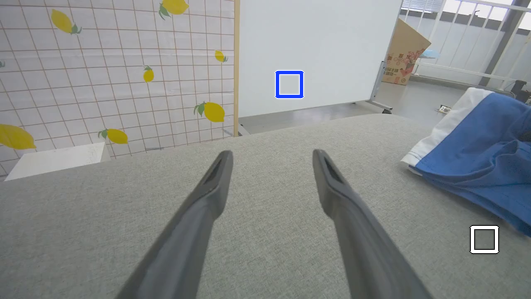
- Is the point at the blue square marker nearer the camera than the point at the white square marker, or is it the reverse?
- The point at the white square marker
